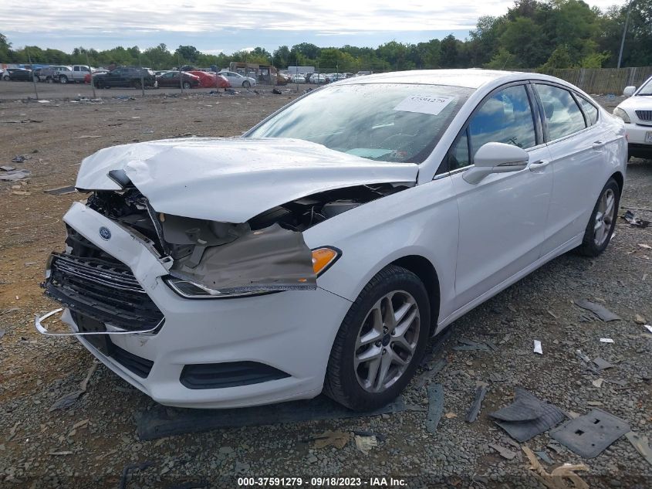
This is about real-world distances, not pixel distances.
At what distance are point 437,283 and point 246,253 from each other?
4.01ft

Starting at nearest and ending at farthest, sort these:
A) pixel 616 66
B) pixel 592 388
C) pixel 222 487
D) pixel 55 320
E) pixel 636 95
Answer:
pixel 222 487 < pixel 592 388 < pixel 55 320 < pixel 636 95 < pixel 616 66

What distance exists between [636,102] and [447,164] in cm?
804

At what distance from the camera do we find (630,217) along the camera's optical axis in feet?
21.0

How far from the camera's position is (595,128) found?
4633 millimetres

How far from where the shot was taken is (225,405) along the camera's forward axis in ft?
7.66

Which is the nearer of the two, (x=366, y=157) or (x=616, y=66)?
(x=366, y=157)

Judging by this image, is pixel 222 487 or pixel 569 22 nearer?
pixel 222 487

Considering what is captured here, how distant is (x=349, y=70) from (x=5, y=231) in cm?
4324

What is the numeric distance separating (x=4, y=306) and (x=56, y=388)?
4.42 feet

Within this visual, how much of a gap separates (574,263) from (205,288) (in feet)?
13.2

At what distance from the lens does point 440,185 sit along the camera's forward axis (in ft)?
9.64

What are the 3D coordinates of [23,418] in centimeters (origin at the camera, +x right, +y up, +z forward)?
(-160, -92, 273)

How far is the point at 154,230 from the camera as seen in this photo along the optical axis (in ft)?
8.55

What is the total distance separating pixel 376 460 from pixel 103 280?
1554 mm

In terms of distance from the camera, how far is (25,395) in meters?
2.91

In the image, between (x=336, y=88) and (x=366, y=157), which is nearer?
(x=366, y=157)

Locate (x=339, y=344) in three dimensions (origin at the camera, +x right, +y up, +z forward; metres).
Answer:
(0.06, -0.46, 2.41)

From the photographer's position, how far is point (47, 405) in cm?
283

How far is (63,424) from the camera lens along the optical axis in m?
2.67

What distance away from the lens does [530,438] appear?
2.61 meters

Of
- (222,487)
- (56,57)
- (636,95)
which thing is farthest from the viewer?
(56,57)

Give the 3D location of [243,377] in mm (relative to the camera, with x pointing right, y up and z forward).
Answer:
(-370, -595, 2316)
